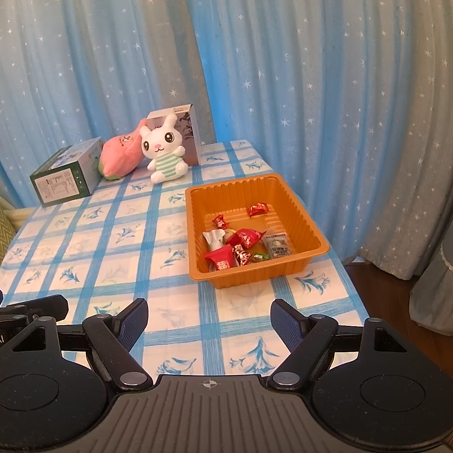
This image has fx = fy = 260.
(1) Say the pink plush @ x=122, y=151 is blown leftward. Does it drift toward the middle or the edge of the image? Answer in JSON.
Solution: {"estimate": "the edge"}
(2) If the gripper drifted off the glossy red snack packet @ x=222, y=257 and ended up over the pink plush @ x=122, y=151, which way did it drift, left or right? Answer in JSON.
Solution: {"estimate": "left"}
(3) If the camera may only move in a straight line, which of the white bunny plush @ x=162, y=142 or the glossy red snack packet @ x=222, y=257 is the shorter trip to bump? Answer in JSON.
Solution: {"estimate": "the glossy red snack packet"}
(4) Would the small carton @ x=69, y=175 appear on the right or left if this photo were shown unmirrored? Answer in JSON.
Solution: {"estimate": "left"}
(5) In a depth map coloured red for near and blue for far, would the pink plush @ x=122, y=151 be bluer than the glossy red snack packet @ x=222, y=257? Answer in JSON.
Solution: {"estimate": "yes"}
